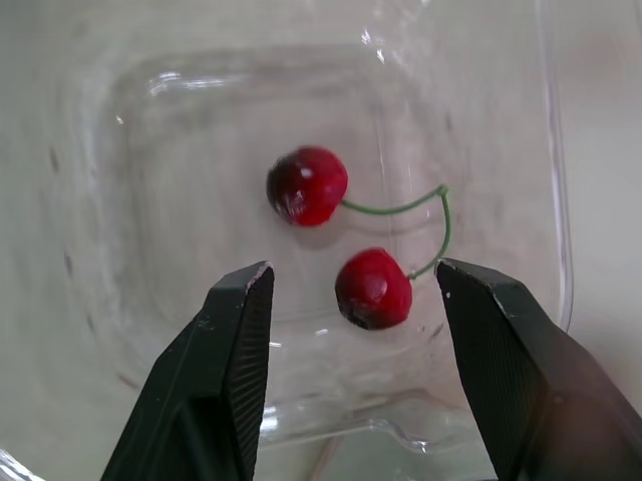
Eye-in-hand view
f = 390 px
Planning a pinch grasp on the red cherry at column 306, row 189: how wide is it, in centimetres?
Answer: It's about 3.3 centimetres across.
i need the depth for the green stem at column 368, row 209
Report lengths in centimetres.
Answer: Its depth is about 17.1 centimetres.
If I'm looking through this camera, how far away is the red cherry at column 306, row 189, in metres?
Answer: Close to 0.149 metres.
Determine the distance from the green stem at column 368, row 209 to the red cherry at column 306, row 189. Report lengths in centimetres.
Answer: They're about 3.4 centimetres apart.
